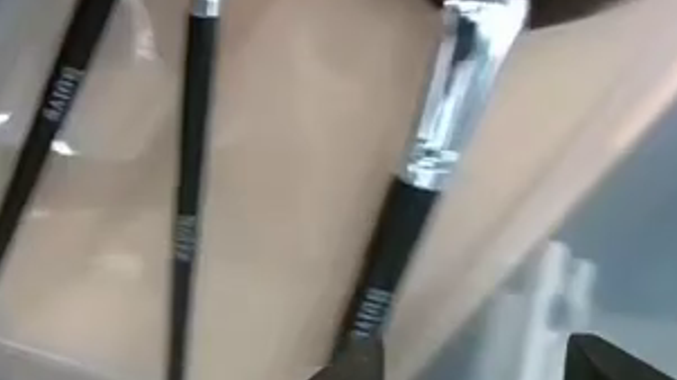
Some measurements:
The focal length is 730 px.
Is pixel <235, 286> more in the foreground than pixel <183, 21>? No.
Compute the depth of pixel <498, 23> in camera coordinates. Its depth is about 0.143 m.
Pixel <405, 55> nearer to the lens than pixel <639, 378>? No.
